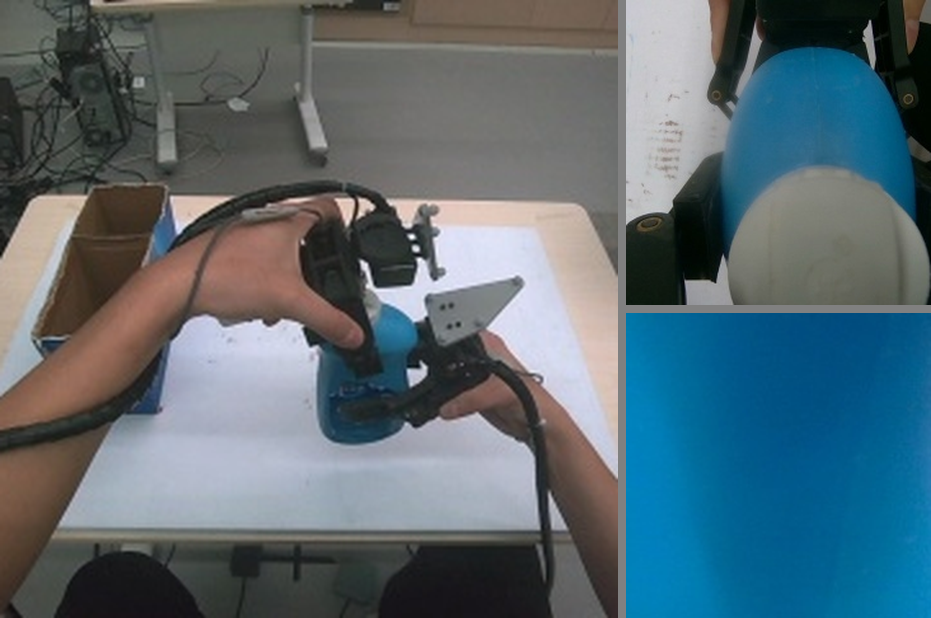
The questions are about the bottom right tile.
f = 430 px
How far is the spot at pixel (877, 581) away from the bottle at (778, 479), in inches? About 0.7 inches.
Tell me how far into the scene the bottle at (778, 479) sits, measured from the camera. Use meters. About 0.046 meters.
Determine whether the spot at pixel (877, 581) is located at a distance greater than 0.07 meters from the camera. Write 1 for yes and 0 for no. 0
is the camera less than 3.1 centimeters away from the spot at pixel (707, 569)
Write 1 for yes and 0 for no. 0
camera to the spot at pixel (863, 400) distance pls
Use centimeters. About 4.4 centimeters.
